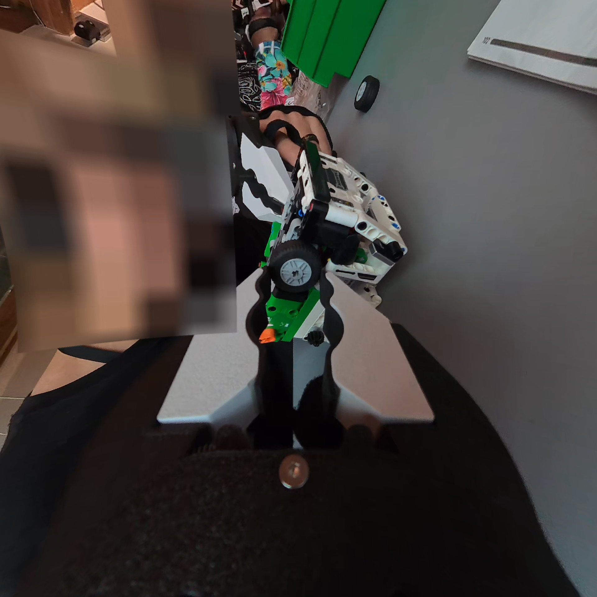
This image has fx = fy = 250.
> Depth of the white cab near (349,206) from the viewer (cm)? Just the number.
13.2
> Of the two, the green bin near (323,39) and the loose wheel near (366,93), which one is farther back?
green bin
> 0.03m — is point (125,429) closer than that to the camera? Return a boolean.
false
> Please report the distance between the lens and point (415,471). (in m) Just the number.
0.049
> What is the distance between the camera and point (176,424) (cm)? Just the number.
6.2
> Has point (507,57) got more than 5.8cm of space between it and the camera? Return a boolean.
true
